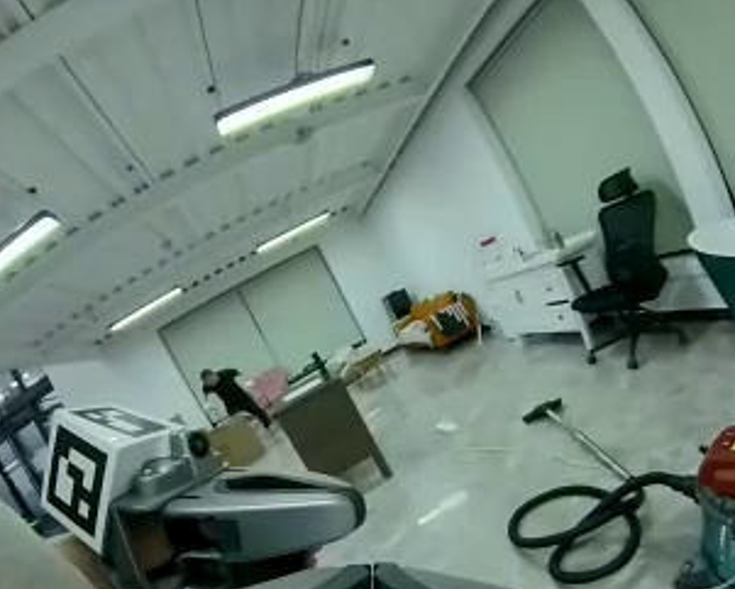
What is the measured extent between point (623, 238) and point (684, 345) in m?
0.833

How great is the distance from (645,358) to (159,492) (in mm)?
2649

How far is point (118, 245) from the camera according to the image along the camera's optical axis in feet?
11.681

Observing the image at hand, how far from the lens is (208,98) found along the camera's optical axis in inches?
97.92

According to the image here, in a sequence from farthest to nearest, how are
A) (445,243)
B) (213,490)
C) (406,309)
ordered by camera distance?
(406,309)
(445,243)
(213,490)

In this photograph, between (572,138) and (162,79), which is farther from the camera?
(572,138)

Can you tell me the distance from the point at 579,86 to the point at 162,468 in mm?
3326

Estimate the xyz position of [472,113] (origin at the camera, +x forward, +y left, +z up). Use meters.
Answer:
(3.519, -0.993, 1.776)

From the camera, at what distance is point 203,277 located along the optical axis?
5.415 metres

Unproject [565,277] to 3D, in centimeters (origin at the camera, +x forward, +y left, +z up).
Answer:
(264.0, -147.4, 17.5)

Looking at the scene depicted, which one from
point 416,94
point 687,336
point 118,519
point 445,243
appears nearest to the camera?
point 118,519

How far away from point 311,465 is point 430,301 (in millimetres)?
3564

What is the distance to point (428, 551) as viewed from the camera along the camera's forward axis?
1.317m

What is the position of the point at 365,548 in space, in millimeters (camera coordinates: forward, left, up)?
(1516, 11, -1220)

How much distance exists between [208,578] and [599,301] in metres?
2.639

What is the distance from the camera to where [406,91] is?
3651mm

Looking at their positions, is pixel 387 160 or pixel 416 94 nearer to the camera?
pixel 416 94

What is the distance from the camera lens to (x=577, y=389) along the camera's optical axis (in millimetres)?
2101

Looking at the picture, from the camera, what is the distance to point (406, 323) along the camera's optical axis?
5706 millimetres

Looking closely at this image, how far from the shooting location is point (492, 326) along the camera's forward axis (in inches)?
180.34

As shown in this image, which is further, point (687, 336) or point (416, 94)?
point (416, 94)

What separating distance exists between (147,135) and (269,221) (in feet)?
8.874

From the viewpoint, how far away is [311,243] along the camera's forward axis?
5.958 m
